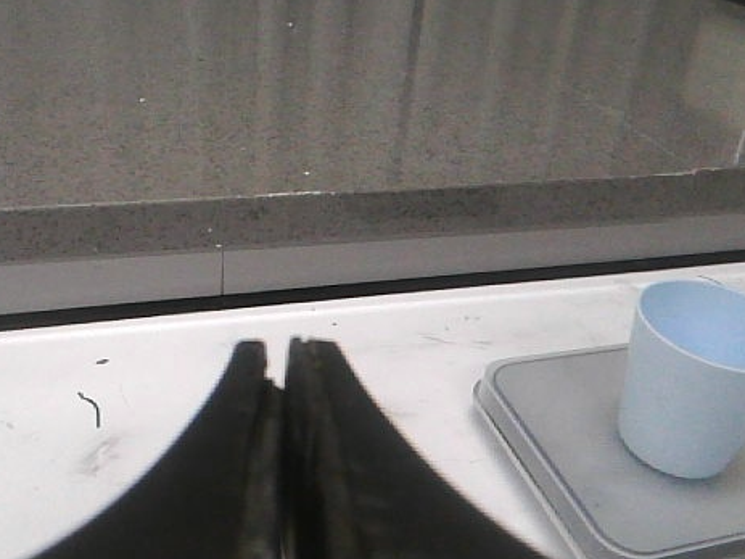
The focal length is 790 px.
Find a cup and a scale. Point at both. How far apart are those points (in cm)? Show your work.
Cup: at (724, 337), depth ≈ 41.2 cm
Scale: at (702, 551), depth ≈ 38.1 cm
Offset across the image ≈ 10.2 cm
Depth offset = 41.2 − 38.1 = 3.1 cm
Straight-line distance = √(offset across the image² + depth offset²) = √(10.2² + 3.1²) = 10.7 cm
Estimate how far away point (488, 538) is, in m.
0.070
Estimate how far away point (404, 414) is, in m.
0.497
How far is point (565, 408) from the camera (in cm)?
45.3
